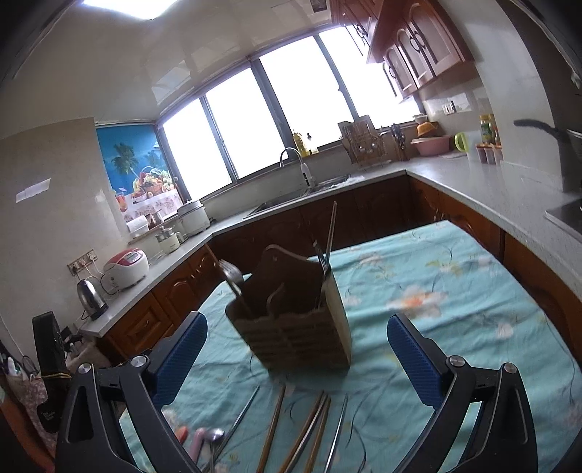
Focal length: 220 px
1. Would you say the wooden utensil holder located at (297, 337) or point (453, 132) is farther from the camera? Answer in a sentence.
Checking the wooden utensil holder located at (297, 337) against point (453, 132), the farther from the camera turns out to be point (453, 132).
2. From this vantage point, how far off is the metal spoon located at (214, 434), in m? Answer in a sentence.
Seen from the camera, the metal spoon located at (214, 434) lies at a depth of 0.231 meters.
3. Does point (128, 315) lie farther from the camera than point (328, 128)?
no
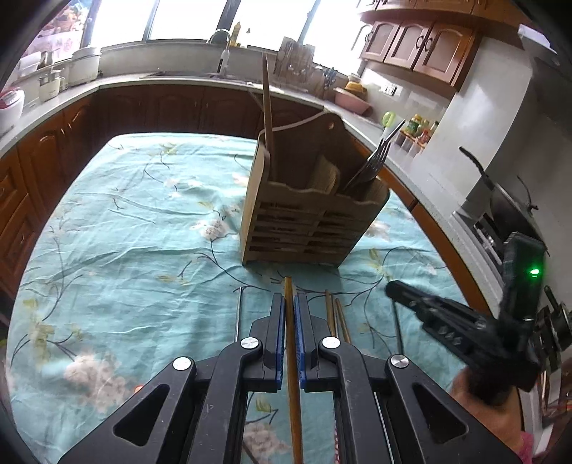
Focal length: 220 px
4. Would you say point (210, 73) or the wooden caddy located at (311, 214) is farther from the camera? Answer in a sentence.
Checking point (210, 73) against the wooden caddy located at (311, 214), the farther from the camera turns out to be point (210, 73).
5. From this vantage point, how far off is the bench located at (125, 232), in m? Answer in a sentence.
Seen from the camera, the bench located at (125, 232) lies at a depth of 0.228 meters.
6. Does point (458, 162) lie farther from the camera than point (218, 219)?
yes
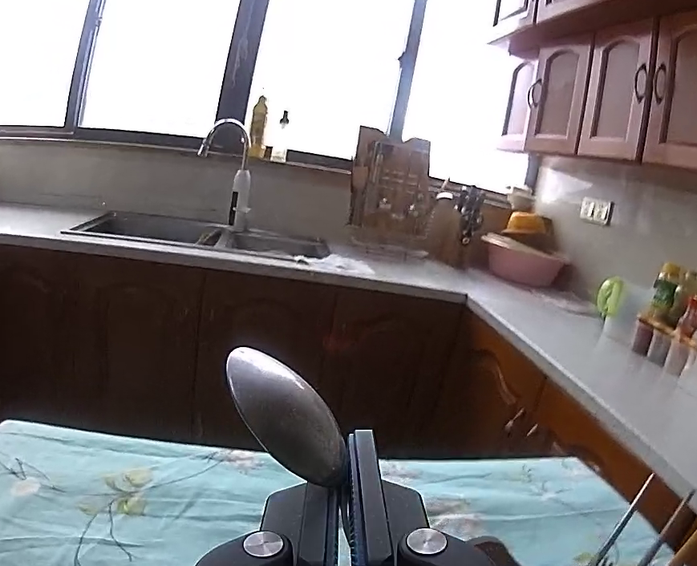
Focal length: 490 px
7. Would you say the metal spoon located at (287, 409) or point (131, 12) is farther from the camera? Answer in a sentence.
Checking the metal spoon located at (287, 409) against point (131, 12), the farther from the camera turns out to be point (131, 12).
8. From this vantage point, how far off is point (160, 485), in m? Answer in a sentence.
Seen from the camera, point (160, 485) lies at a depth of 0.434 meters.
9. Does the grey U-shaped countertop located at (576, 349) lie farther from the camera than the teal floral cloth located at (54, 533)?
yes
